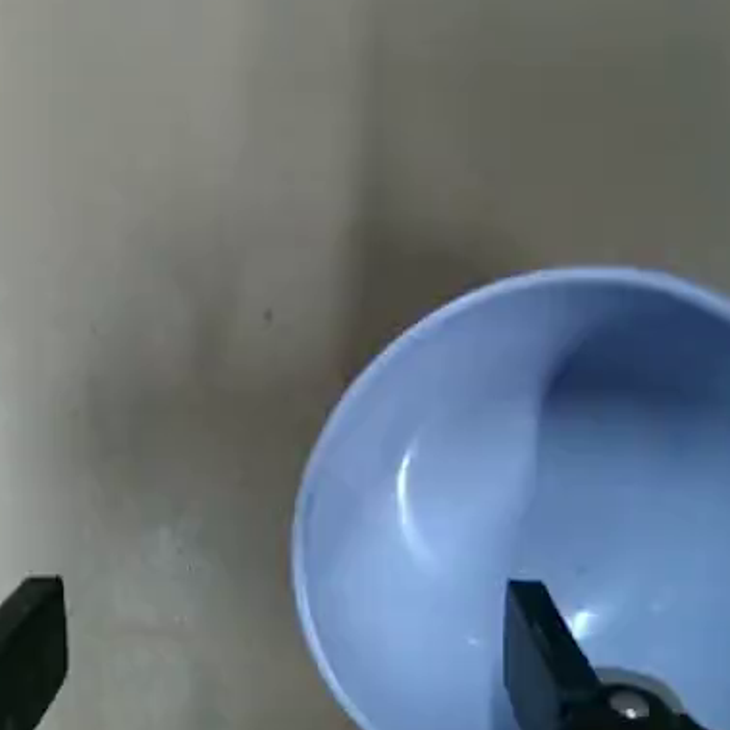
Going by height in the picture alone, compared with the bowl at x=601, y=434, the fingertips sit lower.
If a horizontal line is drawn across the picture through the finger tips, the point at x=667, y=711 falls below it.
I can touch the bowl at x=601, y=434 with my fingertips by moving 8.5 cm to the right, 1.9 cm up and 6.0 cm forward.
